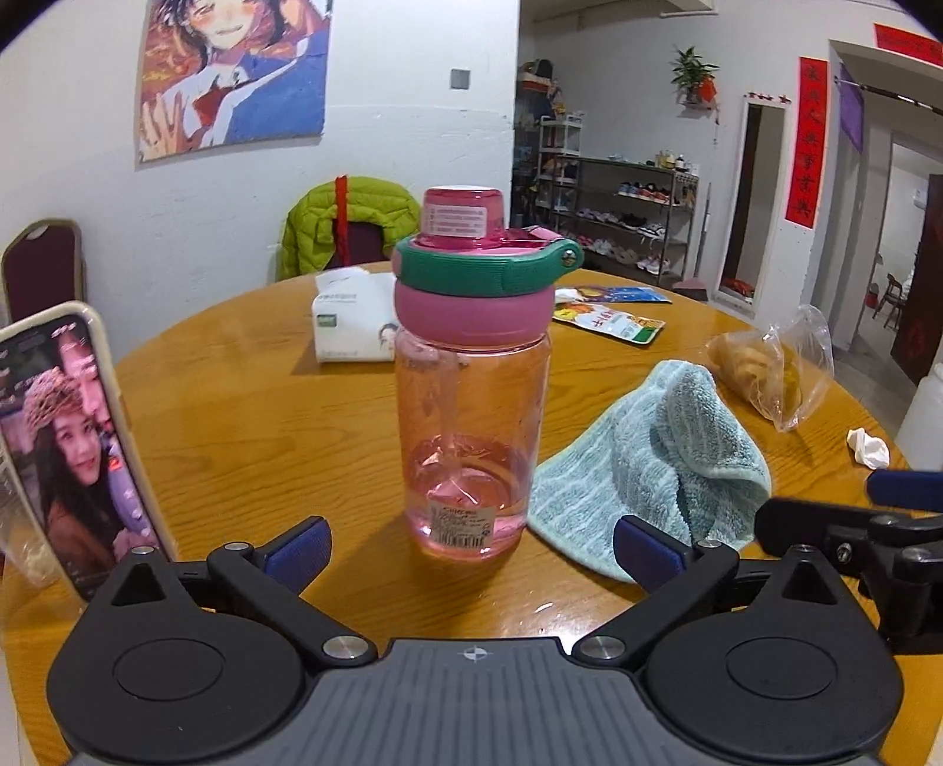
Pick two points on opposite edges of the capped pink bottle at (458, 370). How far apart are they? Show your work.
Actual span ≈ 7.0 cm
Edges: (395, 357), (546, 390)
Apparent span = √((546 - 395)² + (390 - 357)²) = 155 px
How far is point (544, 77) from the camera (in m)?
2.958
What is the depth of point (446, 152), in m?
1.517
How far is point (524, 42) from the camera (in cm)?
289.9
